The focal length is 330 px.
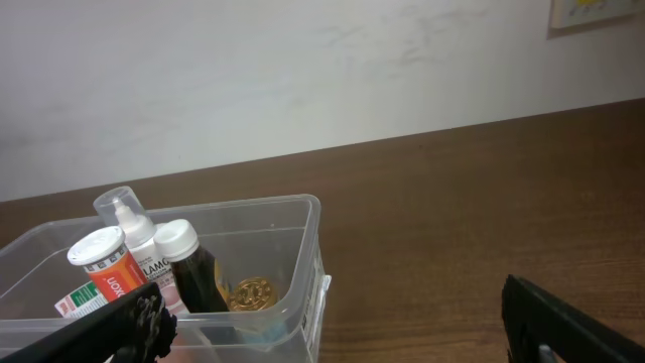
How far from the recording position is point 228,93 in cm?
60.2

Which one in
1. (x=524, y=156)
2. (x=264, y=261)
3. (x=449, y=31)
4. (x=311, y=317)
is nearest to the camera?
(x=311, y=317)

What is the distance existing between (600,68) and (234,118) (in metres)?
0.650

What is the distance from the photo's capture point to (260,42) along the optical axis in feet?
1.838

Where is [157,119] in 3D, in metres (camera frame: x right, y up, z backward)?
(-0.314, 0.118, -0.631)

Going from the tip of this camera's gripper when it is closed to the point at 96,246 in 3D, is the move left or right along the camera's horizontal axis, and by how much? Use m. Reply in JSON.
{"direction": "left", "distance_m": 0.152}

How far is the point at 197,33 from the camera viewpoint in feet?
1.829

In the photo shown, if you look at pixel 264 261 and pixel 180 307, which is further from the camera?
pixel 264 261

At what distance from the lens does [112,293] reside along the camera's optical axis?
0.230 metres

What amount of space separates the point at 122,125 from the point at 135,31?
18.3 centimetres

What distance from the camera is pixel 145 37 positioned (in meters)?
0.564

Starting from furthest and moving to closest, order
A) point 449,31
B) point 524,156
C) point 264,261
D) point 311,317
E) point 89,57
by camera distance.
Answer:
point 89,57 > point 449,31 > point 524,156 > point 264,261 > point 311,317

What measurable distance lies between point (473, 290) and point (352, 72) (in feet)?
1.360

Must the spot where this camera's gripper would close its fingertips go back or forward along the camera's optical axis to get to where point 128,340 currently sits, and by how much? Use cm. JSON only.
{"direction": "back", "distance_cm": 2.0}

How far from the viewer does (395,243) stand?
364 mm

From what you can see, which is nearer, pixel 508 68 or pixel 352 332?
pixel 352 332

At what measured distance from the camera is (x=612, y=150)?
443 millimetres

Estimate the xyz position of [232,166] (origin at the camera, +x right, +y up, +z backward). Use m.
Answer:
(-0.173, 0.027, -0.650)

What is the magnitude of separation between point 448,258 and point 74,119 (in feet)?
2.351

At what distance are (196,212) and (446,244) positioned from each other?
0.260 meters

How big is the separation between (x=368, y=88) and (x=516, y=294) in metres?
0.544

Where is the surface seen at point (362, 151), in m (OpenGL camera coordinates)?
(0.078, 0.052, -0.596)

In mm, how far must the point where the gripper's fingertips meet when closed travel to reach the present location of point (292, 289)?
115

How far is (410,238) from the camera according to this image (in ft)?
1.207

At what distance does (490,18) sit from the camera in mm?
528

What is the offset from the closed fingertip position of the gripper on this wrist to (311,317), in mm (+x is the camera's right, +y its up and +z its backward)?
(-6, -68, -151)

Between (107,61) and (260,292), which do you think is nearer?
(260,292)
